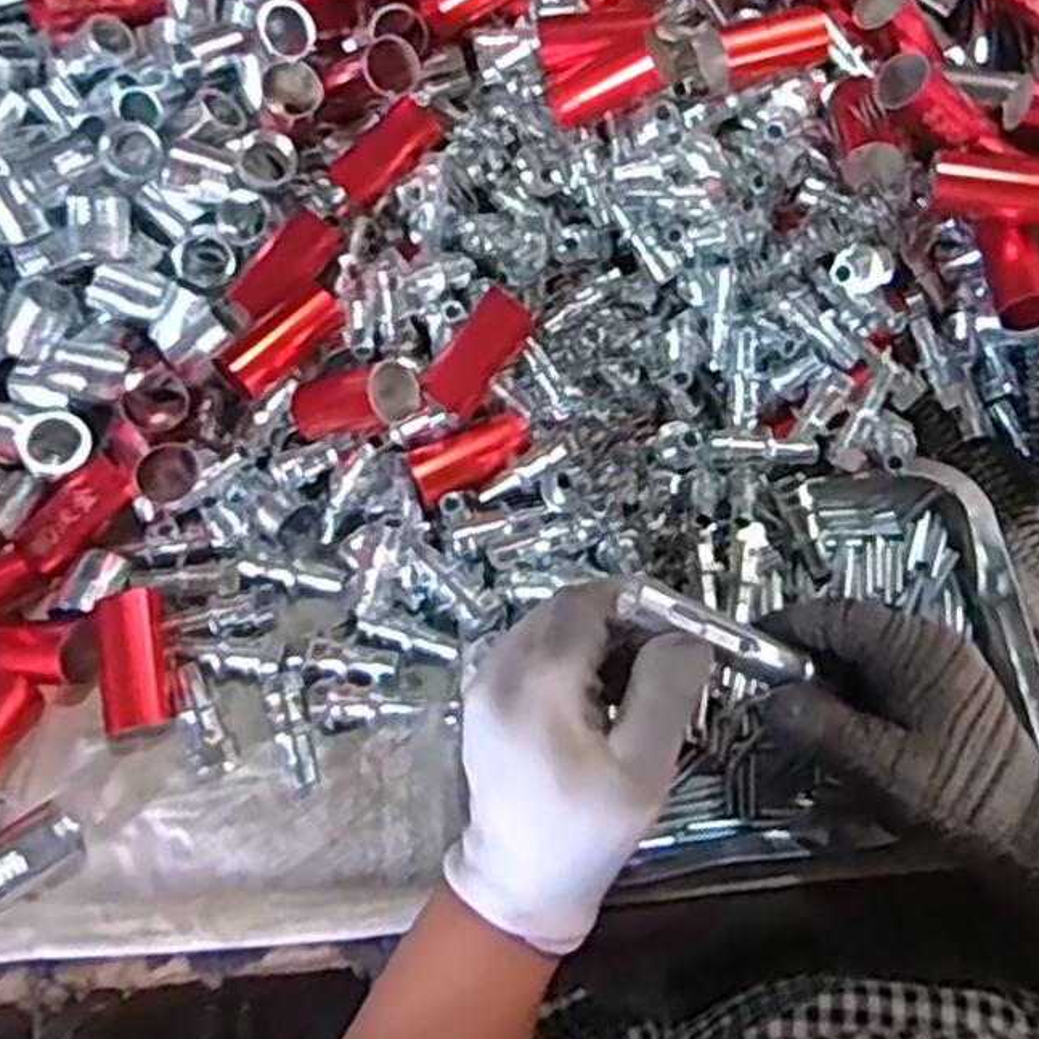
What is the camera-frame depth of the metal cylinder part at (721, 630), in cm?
39.5
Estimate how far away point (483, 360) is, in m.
0.483
